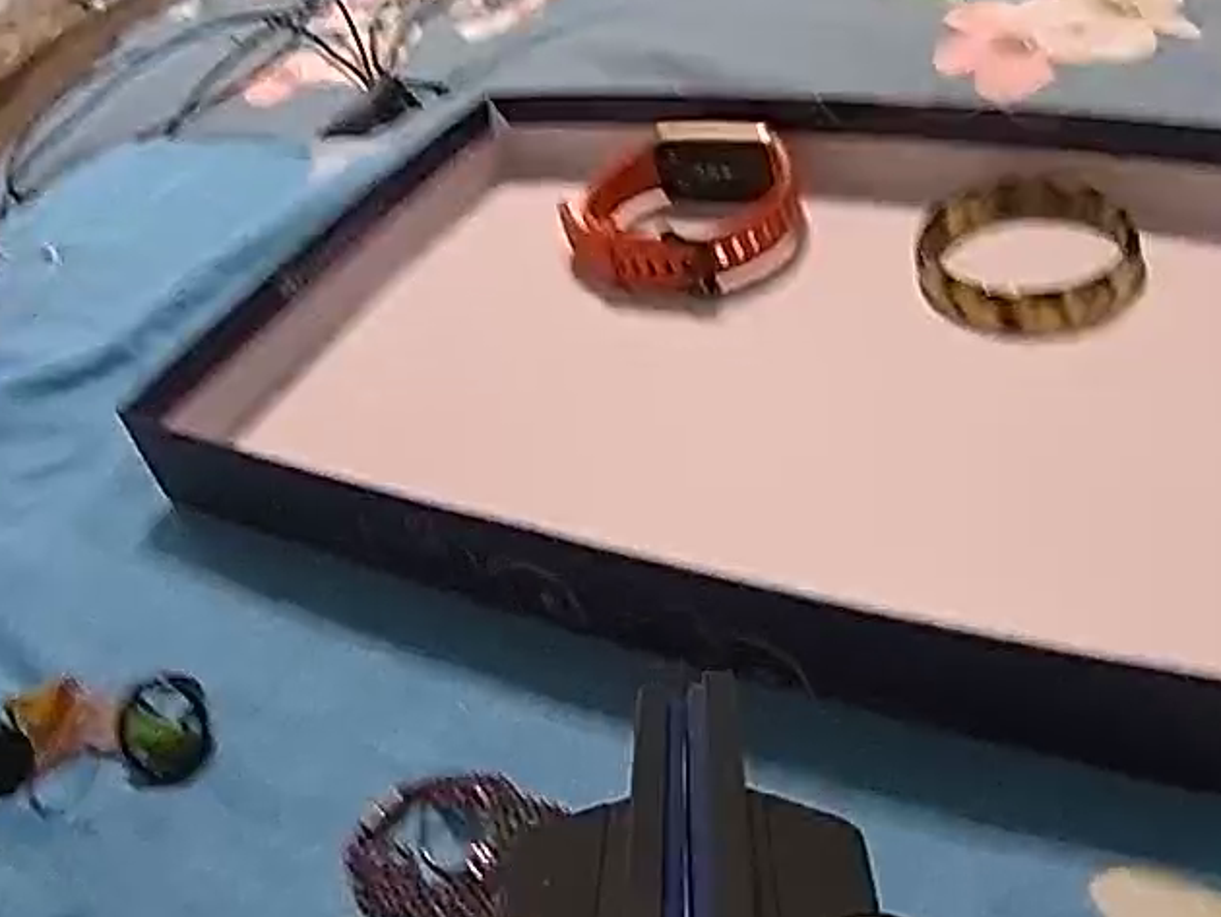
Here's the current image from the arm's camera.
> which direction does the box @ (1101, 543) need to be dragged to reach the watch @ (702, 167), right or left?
left
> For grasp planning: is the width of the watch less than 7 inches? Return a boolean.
True
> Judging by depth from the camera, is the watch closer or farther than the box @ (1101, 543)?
farther
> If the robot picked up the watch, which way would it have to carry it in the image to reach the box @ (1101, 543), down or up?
down
